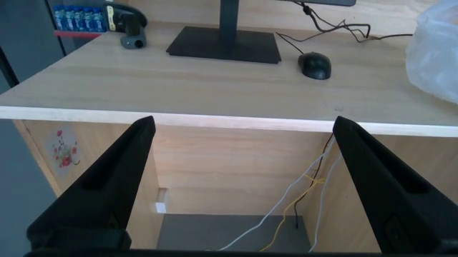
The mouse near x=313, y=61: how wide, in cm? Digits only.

5.4

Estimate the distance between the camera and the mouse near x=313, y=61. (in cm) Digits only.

41.2

